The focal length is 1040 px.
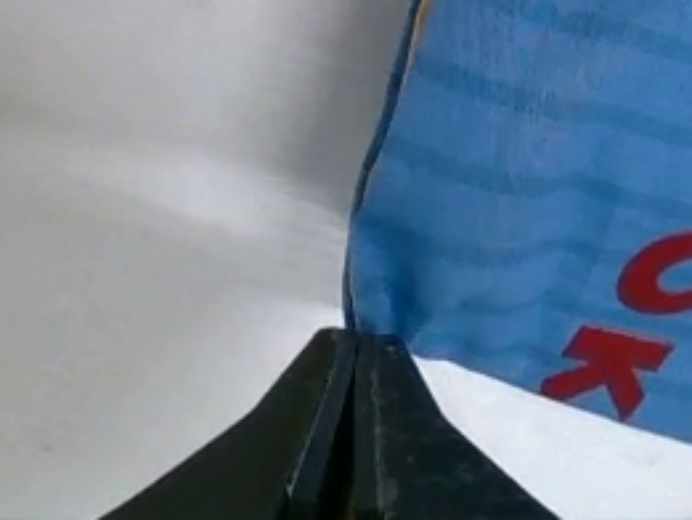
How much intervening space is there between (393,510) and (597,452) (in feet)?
0.416

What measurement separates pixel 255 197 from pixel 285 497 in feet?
0.303

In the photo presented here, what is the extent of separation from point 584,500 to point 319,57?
0.104 meters

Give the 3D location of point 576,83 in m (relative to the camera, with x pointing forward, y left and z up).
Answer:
(0.152, -0.034, 0.026)

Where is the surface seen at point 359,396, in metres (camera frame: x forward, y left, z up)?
(0.121, -0.002, -0.016)

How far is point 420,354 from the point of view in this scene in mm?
171

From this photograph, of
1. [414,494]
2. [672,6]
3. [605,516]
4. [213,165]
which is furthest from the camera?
[605,516]

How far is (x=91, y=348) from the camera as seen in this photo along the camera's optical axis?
0.185m

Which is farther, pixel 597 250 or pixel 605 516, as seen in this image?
pixel 605 516

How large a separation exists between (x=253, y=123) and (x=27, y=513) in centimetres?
9.1

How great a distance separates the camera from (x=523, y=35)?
0.148 metres

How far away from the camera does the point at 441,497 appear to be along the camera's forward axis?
8.5cm

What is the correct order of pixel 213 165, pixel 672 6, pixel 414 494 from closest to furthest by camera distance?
pixel 414 494, pixel 672 6, pixel 213 165

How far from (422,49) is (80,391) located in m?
0.089

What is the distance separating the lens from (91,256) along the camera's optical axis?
0.177 m

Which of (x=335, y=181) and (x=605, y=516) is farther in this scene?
(x=605, y=516)

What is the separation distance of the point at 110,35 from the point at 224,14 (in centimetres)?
1.8

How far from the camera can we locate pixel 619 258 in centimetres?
16.8

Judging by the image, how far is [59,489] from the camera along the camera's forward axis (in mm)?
199

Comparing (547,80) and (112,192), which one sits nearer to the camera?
(547,80)

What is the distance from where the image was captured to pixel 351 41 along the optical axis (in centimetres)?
16.1

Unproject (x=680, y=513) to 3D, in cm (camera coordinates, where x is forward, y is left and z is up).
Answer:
(20.8, -6.8, -5.1)

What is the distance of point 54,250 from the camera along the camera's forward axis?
176 millimetres
